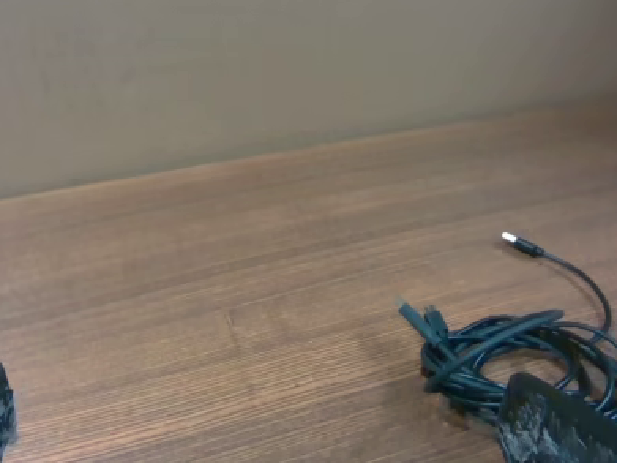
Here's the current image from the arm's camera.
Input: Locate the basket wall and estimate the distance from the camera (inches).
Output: No basket wall in this image
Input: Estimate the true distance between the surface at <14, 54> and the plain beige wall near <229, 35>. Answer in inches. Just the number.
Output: 9.1
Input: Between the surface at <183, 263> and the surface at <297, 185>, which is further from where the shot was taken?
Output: surface at <297, 185>
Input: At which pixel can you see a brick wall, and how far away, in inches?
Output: Not in frame
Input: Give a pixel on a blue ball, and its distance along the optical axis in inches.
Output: Not in this picture
